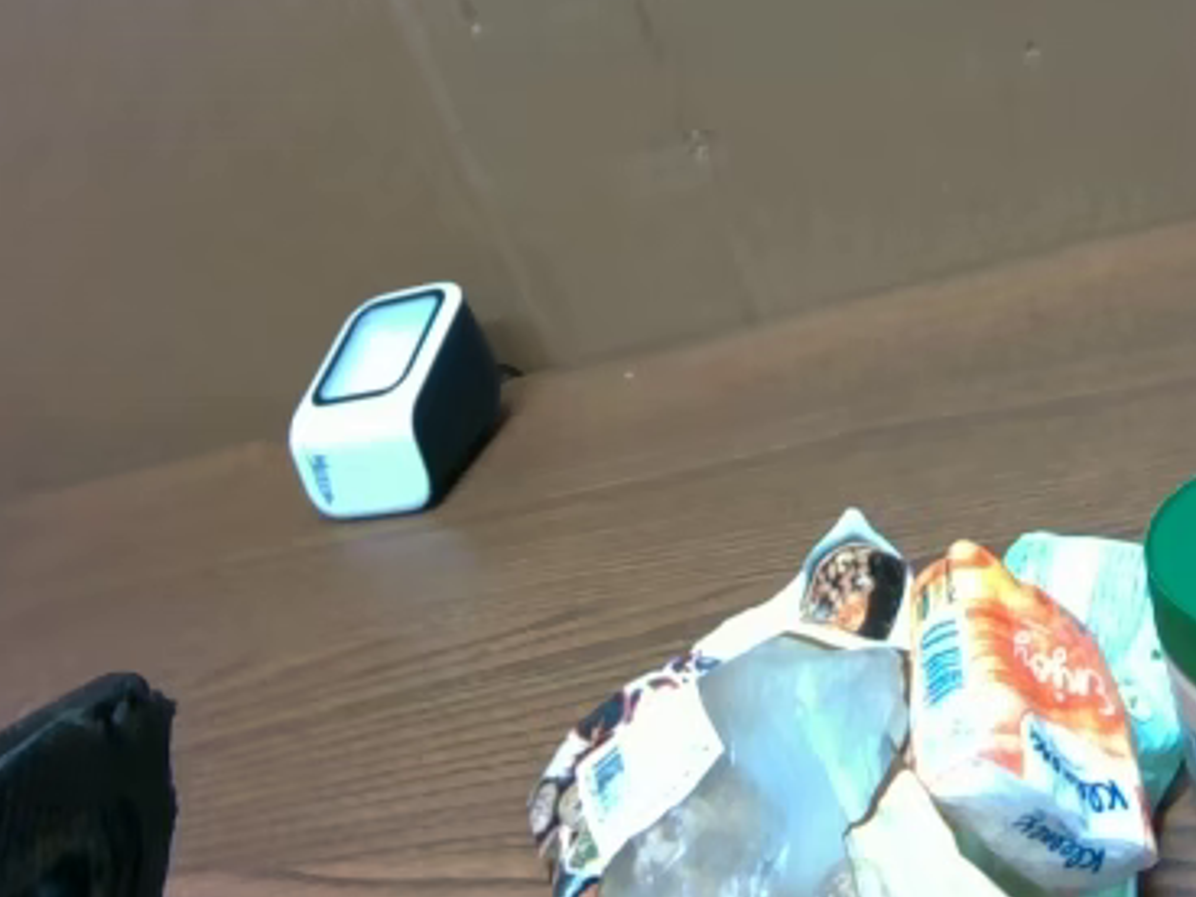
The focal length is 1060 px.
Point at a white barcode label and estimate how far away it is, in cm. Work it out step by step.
Pixel: (658, 755)
Edges: (588, 826), (700, 708)
Size in the image = sqrt((700 - 588)^2 + (826 - 708)^2) = 163 px
True size: about 4.7 cm
Depth = focal length * true size / size in the image = 1060 * 4.7 / 163 = 30.6 cm
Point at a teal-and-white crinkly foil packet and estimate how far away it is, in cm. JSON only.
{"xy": [1083, 573], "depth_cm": 31.6}
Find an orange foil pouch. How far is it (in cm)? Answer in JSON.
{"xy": [1018, 729], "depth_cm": 24.4}
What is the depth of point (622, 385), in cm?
65.0
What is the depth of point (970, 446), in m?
0.466
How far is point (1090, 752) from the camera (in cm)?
25.0
